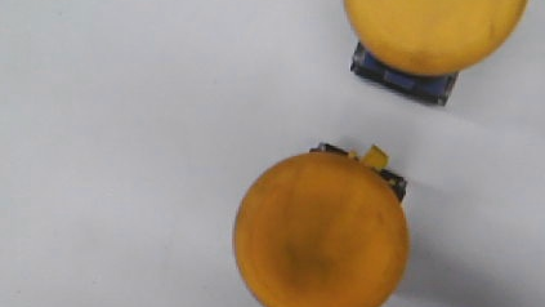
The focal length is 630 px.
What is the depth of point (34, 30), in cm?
21.3
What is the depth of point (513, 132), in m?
0.200
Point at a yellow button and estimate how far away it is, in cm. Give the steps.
Pixel: (432, 10)
Opposite edges: (347, 12), (522, 12)
Span in pixels = 522 - 347 = 175 px
Real span ≈ 3.5 cm
Depth = focal length × real span / span in pixels = 630 × 3.5 / 175 = 12.6 cm
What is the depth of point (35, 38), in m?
0.213
